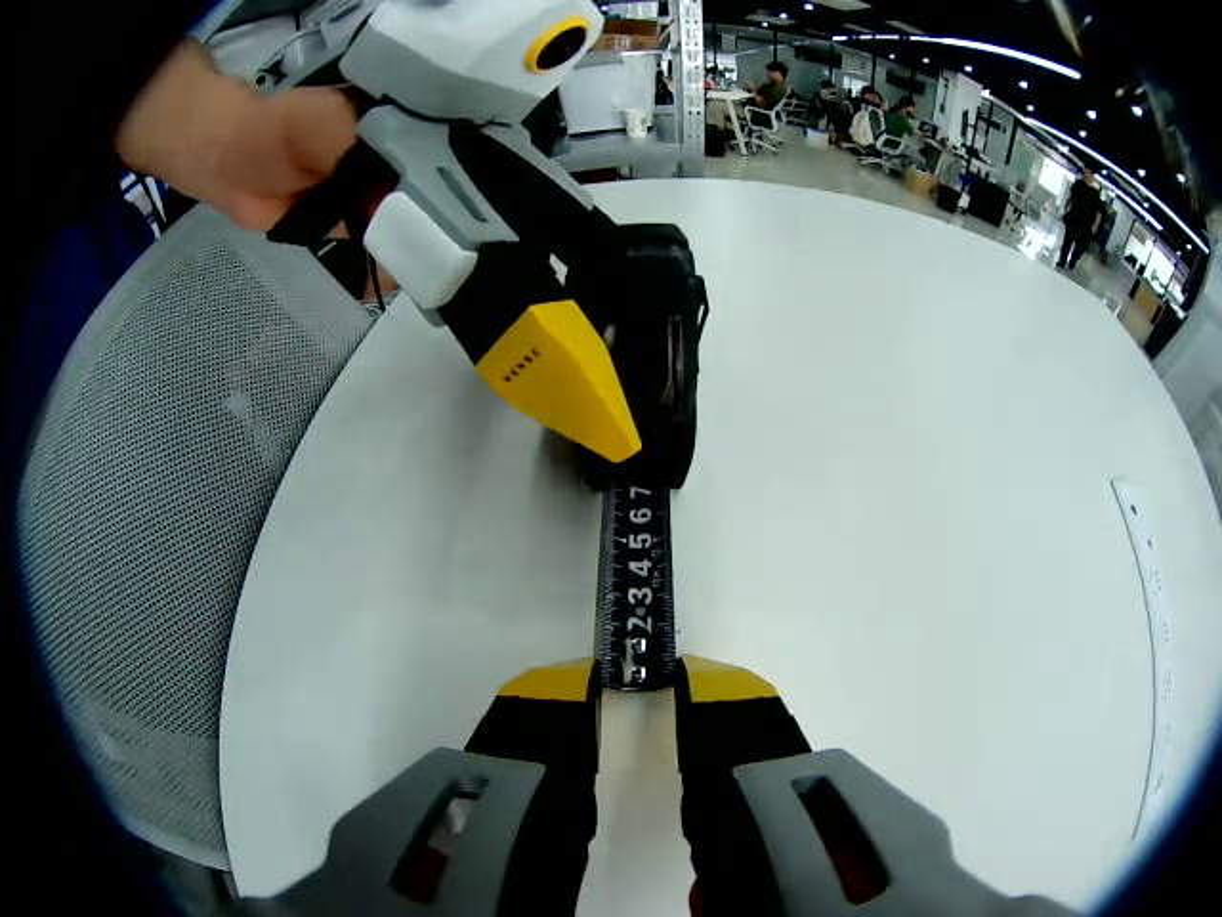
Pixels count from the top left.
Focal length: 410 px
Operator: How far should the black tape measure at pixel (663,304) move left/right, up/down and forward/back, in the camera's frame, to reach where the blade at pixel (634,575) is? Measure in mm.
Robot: Left 9 millimetres, then down 84 millimetres, then forward 4 millimetres
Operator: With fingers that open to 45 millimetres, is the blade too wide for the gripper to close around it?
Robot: No
